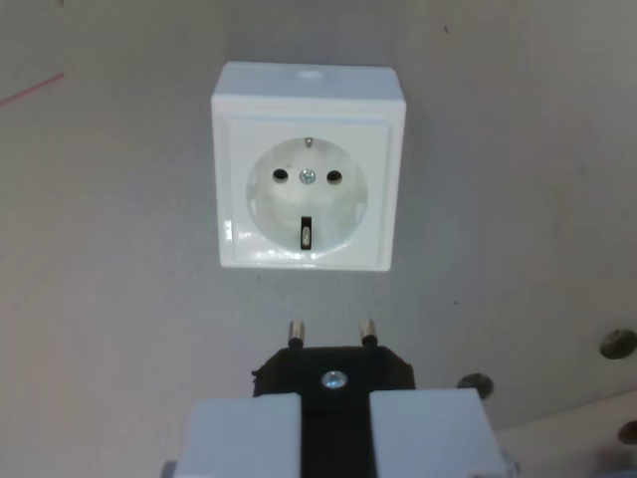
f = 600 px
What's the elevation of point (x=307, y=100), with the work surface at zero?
Its height is 5.0cm.
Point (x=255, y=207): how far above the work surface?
It's 4.7cm up.
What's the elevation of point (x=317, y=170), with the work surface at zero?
It's 3.4cm up.
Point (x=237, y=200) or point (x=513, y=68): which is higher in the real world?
Point (x=237, y=200) is higher.
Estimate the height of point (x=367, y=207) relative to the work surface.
It's 5.0cm up.
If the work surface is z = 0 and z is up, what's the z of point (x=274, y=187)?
Its height is 3.4cm.
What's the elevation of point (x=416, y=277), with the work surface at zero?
Its height is 0.0cm.
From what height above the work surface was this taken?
The camera is at 23.2cm.
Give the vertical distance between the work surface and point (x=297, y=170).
Its height is 3.4cm.
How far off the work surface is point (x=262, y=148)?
It's 5.1cm up.
